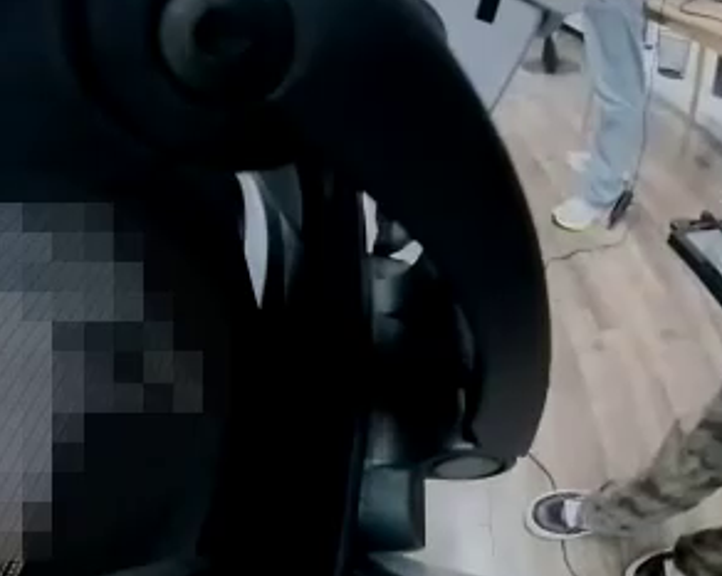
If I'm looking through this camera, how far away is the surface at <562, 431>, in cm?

approximately 86.3 cm

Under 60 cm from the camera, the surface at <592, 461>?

no

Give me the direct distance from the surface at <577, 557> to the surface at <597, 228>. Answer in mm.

approximately 1095 mm

